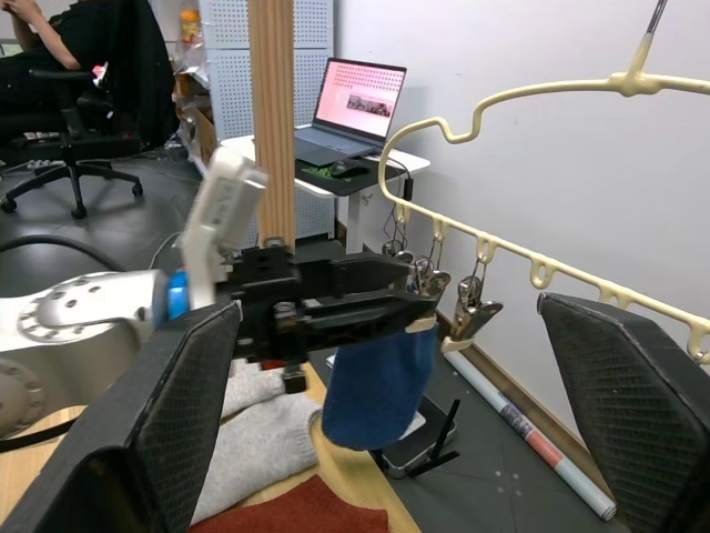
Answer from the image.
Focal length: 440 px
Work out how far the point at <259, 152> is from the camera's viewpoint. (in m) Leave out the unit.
0.500
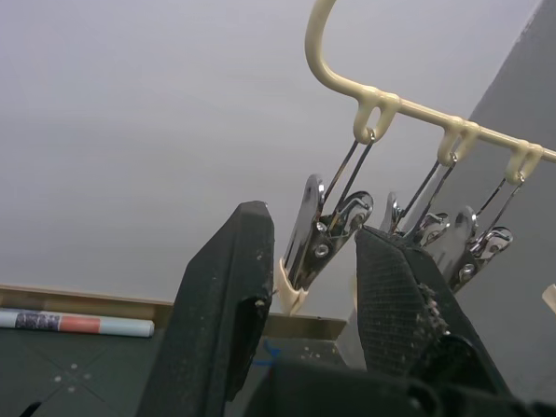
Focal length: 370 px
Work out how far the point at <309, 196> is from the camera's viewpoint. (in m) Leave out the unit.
0.192
